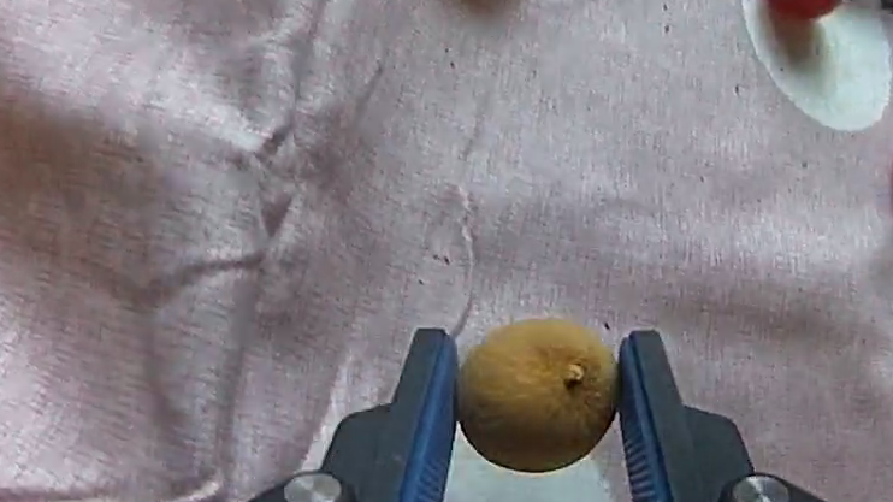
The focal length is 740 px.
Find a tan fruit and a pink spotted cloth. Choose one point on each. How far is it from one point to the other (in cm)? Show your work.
Tan fruit: pixel (540, 383), depth ≈ 10.8 cm
Pink spotted cloth: pixel (59, 90), depth ≈ 11.0 cm
Difference across the image ≈ 9.7 cm
Depth difference = 11.0 − 10.8 = 0.2 cm
Distance = √(difference across the image² + depth difference²) = √(9.7² + 0.2²) = 9.7 cm
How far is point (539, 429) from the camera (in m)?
0.106
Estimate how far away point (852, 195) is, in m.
0.215
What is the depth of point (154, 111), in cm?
11.2
